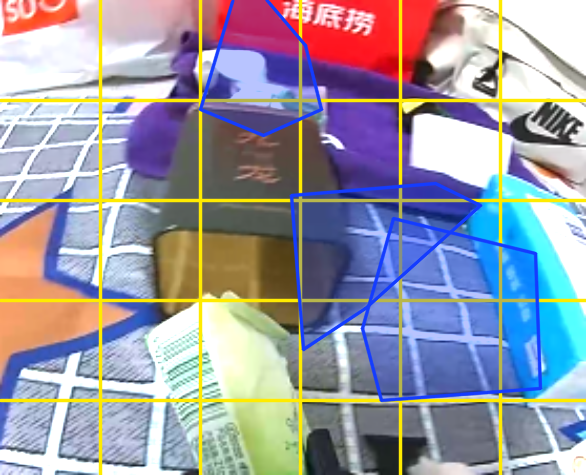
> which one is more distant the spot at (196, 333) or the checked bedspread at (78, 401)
the checked bedspread at (78, 401)
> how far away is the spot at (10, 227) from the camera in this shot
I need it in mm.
approximately 206 mm
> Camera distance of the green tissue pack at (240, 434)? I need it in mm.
approximately 81 mm
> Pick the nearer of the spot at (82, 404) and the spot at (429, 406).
the spot at (82, 404)
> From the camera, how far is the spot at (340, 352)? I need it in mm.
approximately 191 mm
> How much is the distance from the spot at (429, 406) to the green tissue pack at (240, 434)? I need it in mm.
approximately 132 mm
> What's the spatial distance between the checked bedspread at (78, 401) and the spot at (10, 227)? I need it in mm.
approximately 130 mm
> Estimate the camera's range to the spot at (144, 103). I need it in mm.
approximately 346 mm
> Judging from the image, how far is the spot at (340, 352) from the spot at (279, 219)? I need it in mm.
approximately 76 mm
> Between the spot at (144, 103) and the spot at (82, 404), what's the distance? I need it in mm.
approximately 287 mm
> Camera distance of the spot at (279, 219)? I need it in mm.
approximately 159 mm
